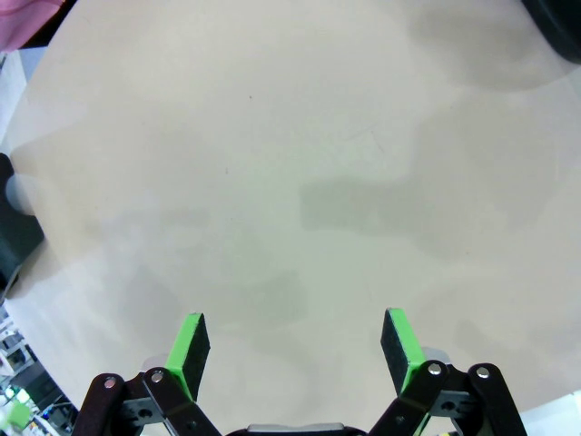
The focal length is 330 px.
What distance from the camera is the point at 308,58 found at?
0.199 metres

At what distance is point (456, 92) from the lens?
176mm

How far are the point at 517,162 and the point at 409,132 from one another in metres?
0.077

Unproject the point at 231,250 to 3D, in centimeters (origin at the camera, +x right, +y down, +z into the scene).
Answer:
(-5.0, 2.1, 27.5)

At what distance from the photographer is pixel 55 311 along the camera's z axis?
466 millimetres

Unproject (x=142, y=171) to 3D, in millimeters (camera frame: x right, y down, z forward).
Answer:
(-137, -50, 280)

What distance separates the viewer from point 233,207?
0.851ft

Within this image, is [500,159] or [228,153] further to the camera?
[228,153]

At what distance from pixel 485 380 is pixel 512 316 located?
178 mm

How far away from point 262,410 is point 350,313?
0.193m

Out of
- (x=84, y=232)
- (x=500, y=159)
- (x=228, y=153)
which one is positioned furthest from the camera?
(x=84, y=232)

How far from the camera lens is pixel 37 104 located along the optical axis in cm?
30.7

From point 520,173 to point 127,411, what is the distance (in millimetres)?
242

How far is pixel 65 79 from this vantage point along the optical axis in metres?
0.277

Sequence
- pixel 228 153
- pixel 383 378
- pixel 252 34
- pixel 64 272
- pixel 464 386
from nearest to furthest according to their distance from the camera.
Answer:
pixel 464 386 → pixel 252 34 → pixel 228 153 → pixel 383 378 → pixel 64 272

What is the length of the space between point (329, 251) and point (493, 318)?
0.471ft

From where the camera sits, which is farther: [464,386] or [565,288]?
[565,288]

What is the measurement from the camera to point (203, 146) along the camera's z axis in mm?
249

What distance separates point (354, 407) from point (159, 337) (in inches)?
9.45

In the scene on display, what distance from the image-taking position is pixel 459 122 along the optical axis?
0.596 feet

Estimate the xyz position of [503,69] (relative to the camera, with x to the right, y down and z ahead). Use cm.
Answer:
(13.4, -9.7, 15.9)

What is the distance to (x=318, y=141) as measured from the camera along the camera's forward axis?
218 millimetres

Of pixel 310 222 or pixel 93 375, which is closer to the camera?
pixel 310 222
